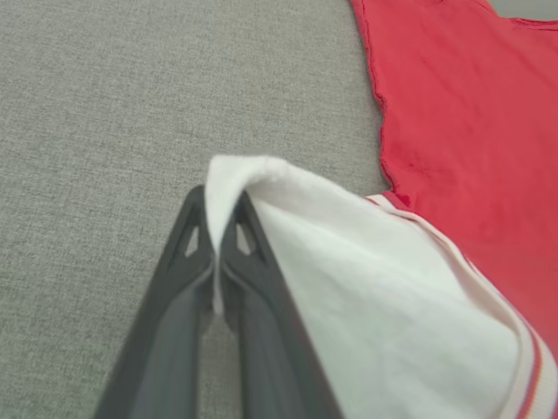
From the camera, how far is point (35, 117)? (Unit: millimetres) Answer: 198 millimetres
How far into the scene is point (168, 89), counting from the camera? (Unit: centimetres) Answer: 23.3 centimetres
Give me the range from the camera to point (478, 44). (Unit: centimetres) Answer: 36.3 centimetres
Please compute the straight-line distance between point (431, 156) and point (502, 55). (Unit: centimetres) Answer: 17.0 centimetres
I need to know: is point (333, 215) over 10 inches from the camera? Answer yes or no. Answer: No
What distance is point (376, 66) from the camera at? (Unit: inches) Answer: 11.3 inches
